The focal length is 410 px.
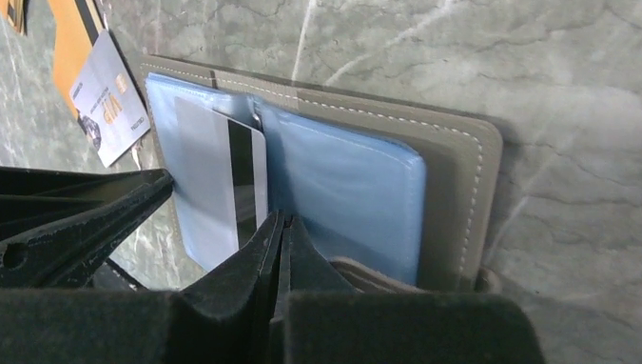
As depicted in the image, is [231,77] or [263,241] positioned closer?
[263,241]

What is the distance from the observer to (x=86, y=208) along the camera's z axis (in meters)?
0.16

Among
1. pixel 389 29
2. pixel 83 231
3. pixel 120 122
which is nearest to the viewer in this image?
pixel 389 29

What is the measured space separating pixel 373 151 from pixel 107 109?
0.595 ft

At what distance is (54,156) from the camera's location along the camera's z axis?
1.100ft

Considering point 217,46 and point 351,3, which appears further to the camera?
point 217,46

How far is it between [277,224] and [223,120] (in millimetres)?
45

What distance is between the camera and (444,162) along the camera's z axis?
0.11 metres

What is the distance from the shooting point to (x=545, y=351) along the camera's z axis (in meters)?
0.11

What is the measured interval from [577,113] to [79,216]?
6.23 inches

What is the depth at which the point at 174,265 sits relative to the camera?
9.91 inches

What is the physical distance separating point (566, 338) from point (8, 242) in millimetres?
162

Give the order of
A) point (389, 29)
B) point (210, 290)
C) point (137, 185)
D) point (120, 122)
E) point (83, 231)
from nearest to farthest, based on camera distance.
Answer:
point (210, 290) → point (389, 29) → point (83, 231) → point (137, 185) → point (120, 122)

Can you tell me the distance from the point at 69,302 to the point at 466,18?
9.4cm

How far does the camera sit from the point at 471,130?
10.3 cm

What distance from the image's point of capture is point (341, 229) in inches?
5.31

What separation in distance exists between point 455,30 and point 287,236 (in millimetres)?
67

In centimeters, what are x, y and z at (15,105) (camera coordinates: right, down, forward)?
(-28.0, -7.0, 35.9)

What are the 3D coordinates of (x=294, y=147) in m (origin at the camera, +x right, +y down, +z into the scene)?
(-0.009, -0.011, 0.135)

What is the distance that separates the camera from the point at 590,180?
0.298 ft

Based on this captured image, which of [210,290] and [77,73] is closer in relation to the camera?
[210,290]

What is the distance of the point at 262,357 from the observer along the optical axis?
0.205 feet

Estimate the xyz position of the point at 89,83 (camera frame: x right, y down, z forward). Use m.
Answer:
(-0.134, -0.057, 0.230)
